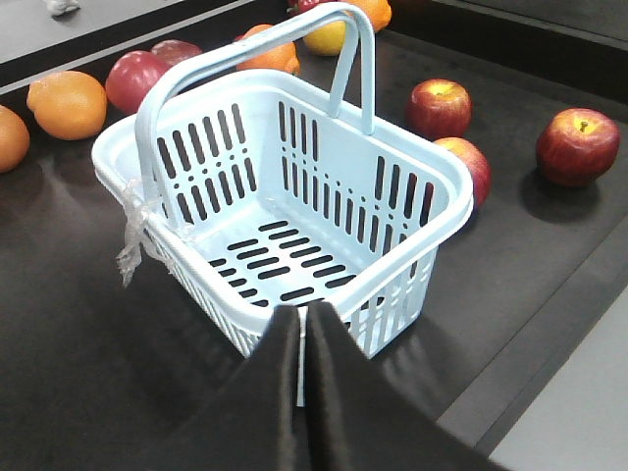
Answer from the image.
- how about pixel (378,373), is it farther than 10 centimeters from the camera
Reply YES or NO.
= NO
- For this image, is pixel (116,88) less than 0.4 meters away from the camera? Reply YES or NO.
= NO
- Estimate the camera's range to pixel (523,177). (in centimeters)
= 55.6
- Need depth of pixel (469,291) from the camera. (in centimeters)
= 44.5
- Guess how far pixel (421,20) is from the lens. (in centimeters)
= 81.9
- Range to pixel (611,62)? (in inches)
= 24.8
